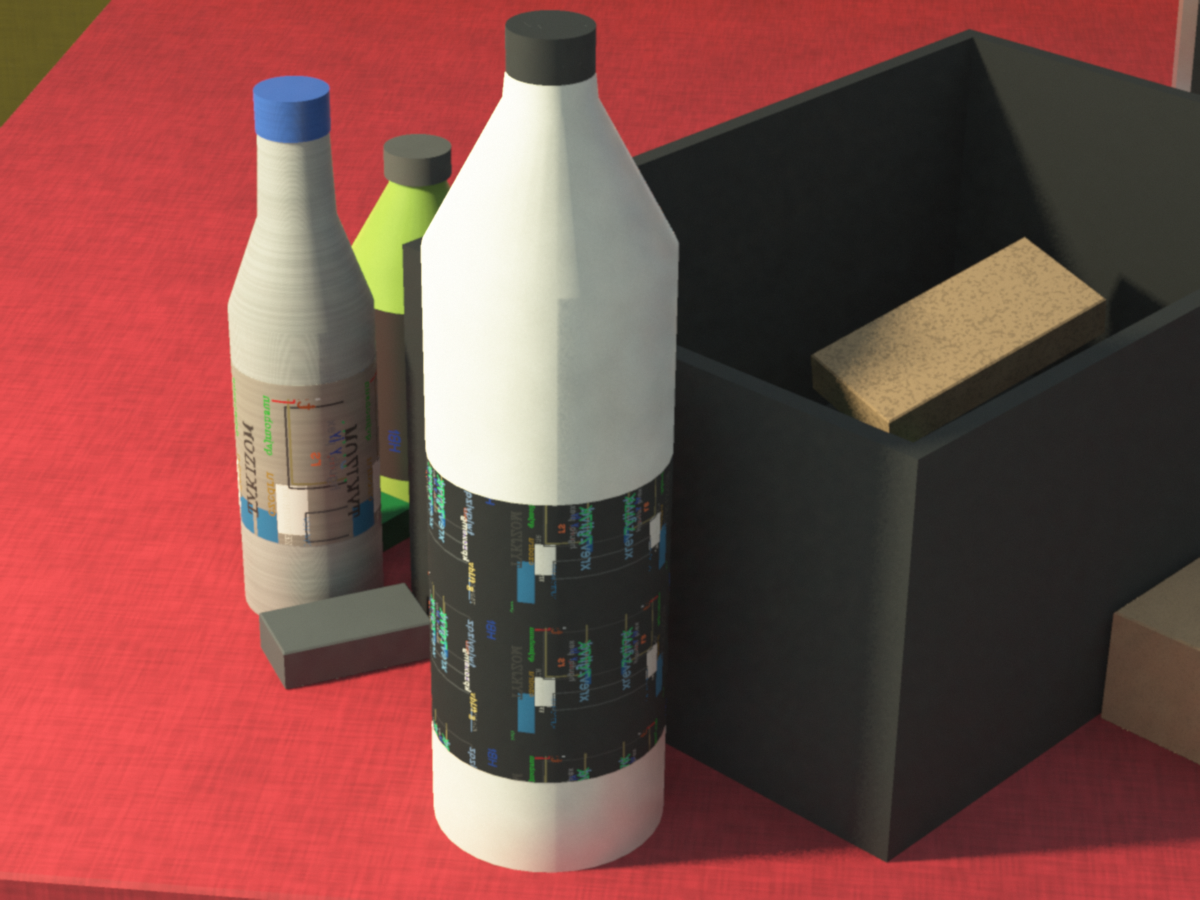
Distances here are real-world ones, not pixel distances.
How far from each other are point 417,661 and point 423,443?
0.299 feet

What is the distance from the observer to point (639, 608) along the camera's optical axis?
92.5cm

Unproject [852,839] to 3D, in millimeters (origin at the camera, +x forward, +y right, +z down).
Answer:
(978, 95, 146)

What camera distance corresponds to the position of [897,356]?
1.183 metres

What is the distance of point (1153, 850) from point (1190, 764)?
62 mm

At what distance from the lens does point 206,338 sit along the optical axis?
1361 millimetres

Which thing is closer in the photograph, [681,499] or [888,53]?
[681,499]

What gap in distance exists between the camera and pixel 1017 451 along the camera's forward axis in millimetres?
938

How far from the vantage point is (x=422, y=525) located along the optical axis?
3.615 ft

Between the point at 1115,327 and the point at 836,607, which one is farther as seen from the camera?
the point at 1115,327

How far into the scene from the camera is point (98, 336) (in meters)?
1.362

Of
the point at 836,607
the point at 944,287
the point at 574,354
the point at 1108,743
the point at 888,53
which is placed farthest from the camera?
the point at 888,53

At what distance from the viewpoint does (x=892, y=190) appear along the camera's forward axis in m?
1.274

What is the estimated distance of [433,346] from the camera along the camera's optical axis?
2.915ft

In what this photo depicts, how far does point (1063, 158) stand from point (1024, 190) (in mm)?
31

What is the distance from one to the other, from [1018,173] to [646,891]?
1.602 feet

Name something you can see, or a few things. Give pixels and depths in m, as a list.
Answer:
- bottle [303,370]: 1.054 m
- block [345,635]: 1.072 m

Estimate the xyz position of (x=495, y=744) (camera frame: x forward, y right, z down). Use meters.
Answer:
(0.940, -0.038, 0.106)
